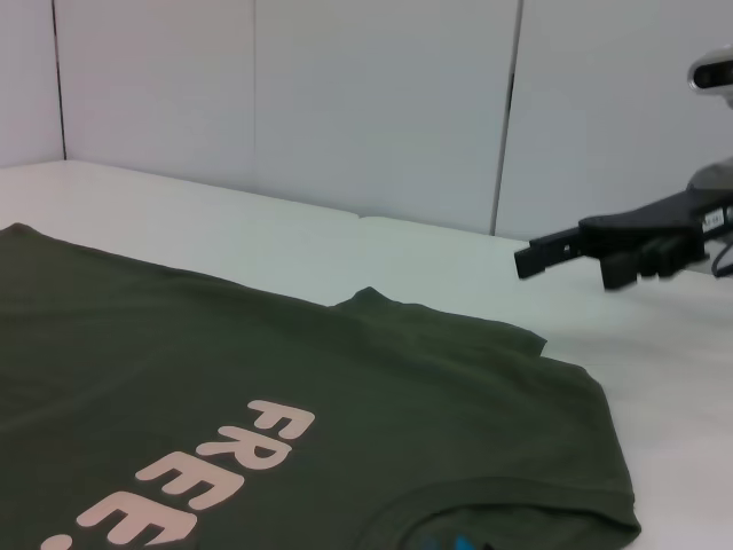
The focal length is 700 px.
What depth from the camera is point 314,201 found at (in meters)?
0.944

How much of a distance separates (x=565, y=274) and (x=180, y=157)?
0.586 metres

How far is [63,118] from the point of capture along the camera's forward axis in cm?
109.0

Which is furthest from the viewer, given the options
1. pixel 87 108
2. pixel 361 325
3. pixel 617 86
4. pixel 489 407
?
pixel 87 108

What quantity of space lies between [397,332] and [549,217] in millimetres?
360

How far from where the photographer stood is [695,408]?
0.462 metres

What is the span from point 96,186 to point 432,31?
0.491 metres

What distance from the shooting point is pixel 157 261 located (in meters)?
0.681

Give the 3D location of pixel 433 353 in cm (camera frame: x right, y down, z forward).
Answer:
(5.4, 5.4, 50.2)

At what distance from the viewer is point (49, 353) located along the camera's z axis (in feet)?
1.576

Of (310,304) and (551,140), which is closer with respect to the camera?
(310,304)

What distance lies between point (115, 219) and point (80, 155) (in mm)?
352

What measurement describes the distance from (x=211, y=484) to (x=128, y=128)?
81.2 centimetres

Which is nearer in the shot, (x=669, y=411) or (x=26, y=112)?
(x=669, y=411)

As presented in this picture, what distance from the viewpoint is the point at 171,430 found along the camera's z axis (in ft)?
1.303

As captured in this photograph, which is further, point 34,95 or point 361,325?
point 34,95

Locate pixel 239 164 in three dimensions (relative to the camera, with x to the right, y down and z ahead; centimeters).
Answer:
(-16.6, -16.1, 98.0)

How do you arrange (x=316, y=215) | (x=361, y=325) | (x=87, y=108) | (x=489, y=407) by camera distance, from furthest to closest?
1. (x=87, y=108)
2. (x=316, y=215)
3. (x=361, y=325)
4. (x=489, y=407)

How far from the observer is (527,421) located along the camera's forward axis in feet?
1.395

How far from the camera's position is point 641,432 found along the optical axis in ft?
1.408

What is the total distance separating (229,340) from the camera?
1.670 feet

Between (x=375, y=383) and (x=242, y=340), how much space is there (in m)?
0.110

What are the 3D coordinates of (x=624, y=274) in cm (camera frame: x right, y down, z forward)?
(16.8, -0.3, 44.2)
